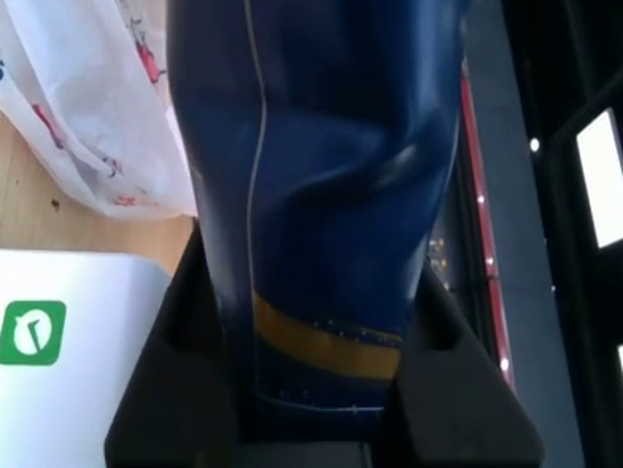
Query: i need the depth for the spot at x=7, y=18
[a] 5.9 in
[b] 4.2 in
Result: a
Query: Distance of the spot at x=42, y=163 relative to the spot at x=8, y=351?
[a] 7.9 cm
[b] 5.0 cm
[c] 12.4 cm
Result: a
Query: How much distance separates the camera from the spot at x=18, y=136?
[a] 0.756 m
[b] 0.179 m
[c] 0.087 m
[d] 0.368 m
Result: b
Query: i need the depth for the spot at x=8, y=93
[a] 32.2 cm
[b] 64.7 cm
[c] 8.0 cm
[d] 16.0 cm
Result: d
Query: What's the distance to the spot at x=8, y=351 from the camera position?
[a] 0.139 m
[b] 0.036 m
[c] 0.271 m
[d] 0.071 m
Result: a
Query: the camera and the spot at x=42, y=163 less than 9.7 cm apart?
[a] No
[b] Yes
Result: a
